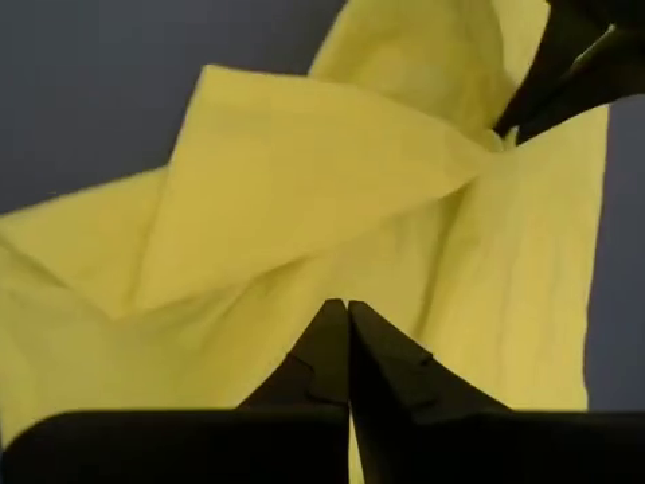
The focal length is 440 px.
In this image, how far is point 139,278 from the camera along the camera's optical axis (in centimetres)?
17.5

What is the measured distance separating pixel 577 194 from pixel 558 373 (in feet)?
0.406

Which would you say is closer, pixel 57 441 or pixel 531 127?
pixel 57 441

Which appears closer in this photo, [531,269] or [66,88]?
[66,88]

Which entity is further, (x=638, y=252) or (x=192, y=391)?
(x=638, y=252)

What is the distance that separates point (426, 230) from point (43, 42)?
19.3cm

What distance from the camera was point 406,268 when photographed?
9.14 inches

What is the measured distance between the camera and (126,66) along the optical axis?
181mm

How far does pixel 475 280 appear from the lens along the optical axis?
249 mm

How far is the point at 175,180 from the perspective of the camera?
18.5 cm

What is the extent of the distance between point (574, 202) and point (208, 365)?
26.5cm

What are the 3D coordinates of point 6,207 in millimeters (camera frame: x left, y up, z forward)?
(119, 13, 161)

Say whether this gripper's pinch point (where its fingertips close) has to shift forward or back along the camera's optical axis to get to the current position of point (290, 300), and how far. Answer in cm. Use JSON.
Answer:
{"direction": "forward", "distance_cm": 9.2}

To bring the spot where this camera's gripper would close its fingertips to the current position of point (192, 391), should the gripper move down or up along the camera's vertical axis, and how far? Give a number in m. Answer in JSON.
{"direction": "down", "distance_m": 0.044}

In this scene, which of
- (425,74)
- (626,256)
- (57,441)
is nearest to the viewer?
(57,441)

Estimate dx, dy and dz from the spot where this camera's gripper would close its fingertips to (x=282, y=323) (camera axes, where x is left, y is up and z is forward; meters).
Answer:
(0.027, -0.017, 0.089)

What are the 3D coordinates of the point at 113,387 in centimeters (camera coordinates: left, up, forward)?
(8.5, -5.9, 17.4)

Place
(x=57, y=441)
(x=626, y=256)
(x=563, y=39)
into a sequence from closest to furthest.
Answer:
(x=57, y=441)
(x=563, y=39)
(x=626, y=256)

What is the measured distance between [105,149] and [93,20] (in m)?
0.052

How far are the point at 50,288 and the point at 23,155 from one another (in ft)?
0.170

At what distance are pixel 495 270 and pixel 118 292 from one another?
202 millimetres

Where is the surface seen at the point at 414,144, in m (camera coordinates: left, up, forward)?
(-0.045, 0.048, 0.214)

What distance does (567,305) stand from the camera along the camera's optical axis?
0.297m

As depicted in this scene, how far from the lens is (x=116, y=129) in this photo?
178 mm

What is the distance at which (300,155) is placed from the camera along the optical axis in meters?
0.202

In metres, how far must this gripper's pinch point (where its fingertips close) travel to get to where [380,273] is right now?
0.119

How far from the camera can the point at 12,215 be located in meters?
0.161
